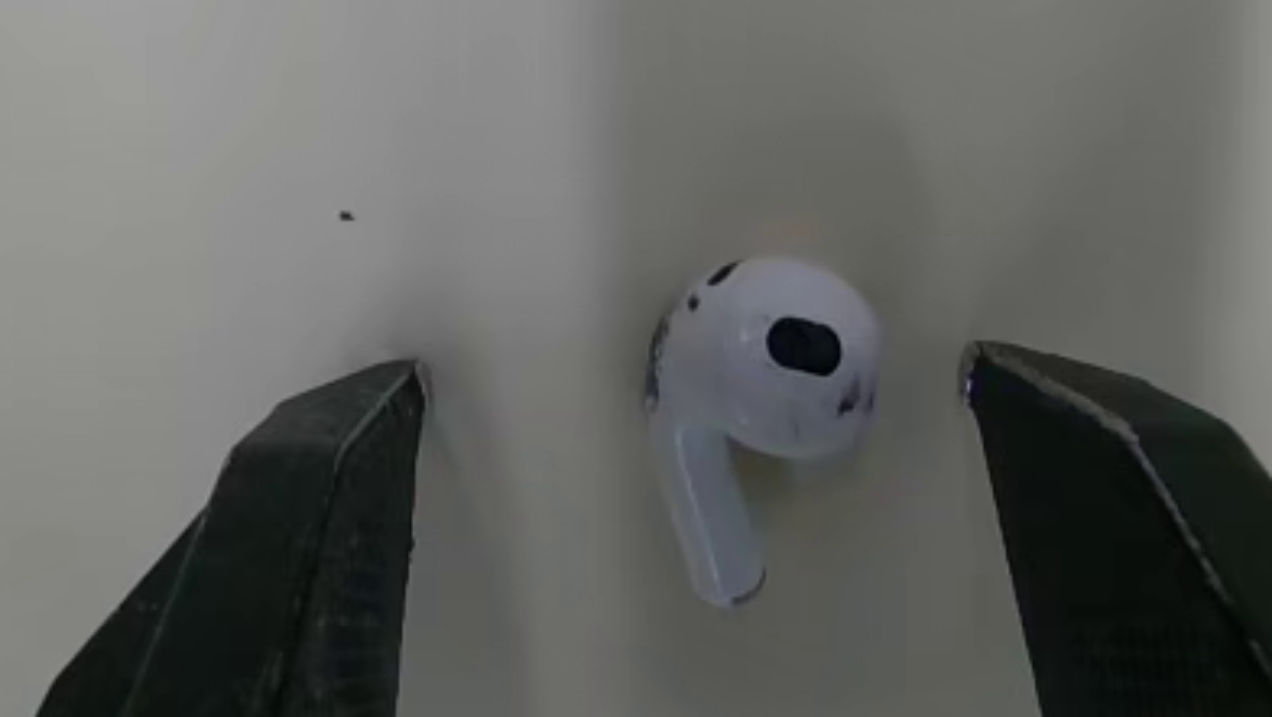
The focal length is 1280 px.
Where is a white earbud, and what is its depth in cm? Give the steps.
Pixel: (754, 397)
Edge pixels: (669, 511), (837, 272)
Size in the image = sqrt((837 - 669)^2 + (511 - 272)^2) = 292 px
Real size: about 2.3 cm
Distance from the camera = focal length * real size / size in the image = 1280 * 2.3 / 292 = 10.1 cm
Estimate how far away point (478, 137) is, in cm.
9.8
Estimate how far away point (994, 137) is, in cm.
10.0
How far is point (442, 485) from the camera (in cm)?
10.6
